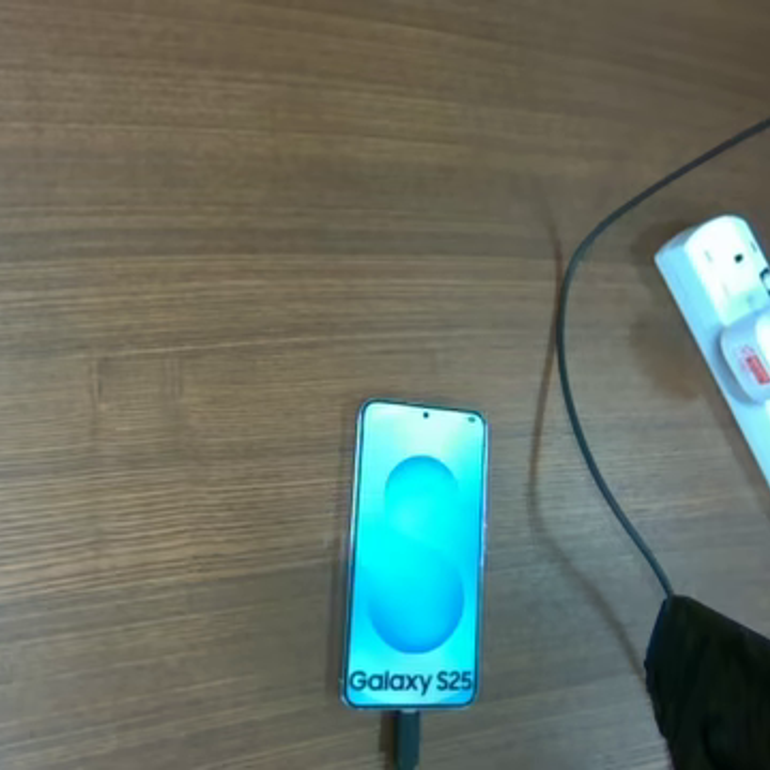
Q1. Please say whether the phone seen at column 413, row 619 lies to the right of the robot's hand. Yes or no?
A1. Yes.

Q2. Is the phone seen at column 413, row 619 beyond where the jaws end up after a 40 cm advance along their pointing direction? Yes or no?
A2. No.

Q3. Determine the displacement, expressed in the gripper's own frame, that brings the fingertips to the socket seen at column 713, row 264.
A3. 23.1 cm right, 4.2 cm down, 32.9 cm forward.

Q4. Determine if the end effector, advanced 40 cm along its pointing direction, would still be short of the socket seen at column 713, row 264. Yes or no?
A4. No.

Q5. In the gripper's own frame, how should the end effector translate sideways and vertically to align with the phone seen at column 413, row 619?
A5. 4.4 cm right, 17.6 cm down.

